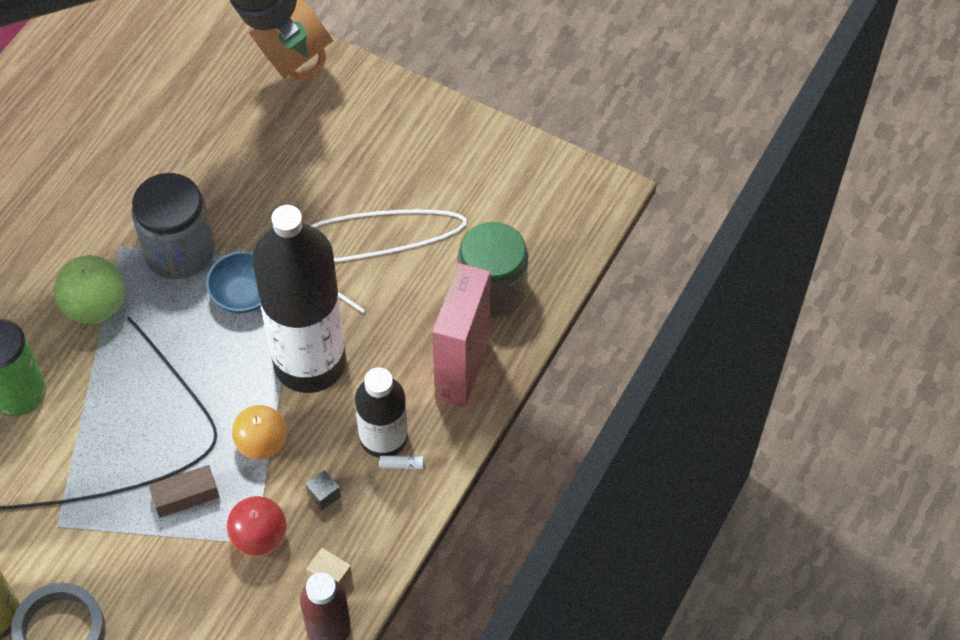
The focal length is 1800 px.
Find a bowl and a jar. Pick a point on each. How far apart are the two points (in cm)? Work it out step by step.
Bowl: pixel (234, 283), depth: about 220.4 cm
Jar: pixel (172, 226), depth: about 211.4 cm
Offset across the image: about 8.9 cm
Depth offset = 220.4 - 211.4 = 9.0 cm
Straight-line distance = sqrt(offset across the image^2 + depth offset^2) = sqrt(8.9^2 + 9.0^2) = 12.7 cm
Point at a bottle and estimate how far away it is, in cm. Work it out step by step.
Position in the image: (325, 609)
Opposite edges: (302, 610), (347, 603)
Apparent size = sqrt((347 - 302)^2 + (610 - 603)^2) = 46 px
Real size: about 4.8 cm
Distance from the camera = focal length * real size / apparent size = 1800 * 4.8 / 46 = 187.8 cm
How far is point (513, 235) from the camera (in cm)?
213.4
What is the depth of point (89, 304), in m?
2.12
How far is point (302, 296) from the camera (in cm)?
194.3
